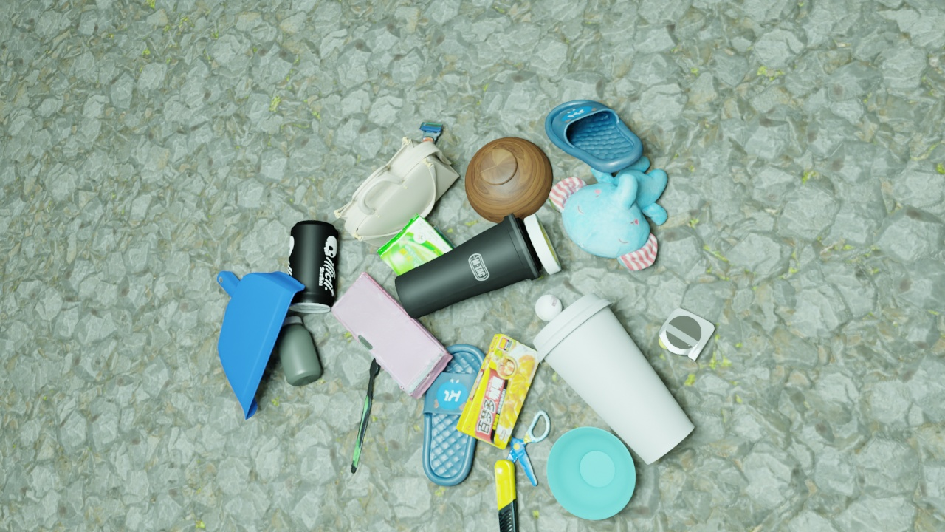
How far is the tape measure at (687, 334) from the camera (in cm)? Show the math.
Opposite edges: (665, 321), (706, 344)
True size across the view ≈ 6.7 cm
Apparent size = √((706 - 665)² + (344 - 321)²) = 47 px
Focal length ≈ 680 px
Distance from the camera = focal length × true size / apparent size = 680 × 6.7 / 47 = 96.9 cm
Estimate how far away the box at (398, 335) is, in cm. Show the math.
Opposite edges: (344, 293), (434, 379)
True size across the view ≈ 19.9 cm
Apparent size = √((434 - 344)² + (379 - 293)²) = 124 px
Distance from the camera = focal length × true size / apparent size = 680 × 19.9 / 124 = 109.1 cm
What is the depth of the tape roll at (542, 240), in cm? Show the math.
Opposite edges: (529, 215), (555, 273)
True size across the view ≈ 9.6 cm
Apparent size = √((555 - 529)² + (273 - 215)²) = 64 px
Distance from the camera = focal length × true size / apparent size = 680 × 9.6 / 64 = 102.0 cm
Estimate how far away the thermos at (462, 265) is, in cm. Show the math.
Opposite edges: (398, 299), (531, 244)
True size across the view ≈ 22.0 cm
Apparent size = √((531 - 398)² + (299 - 244)²) = 144 px
Distance from the camera = focal length × true size / apparent size = 680 × 22.0 / 144 = 103.9 cm
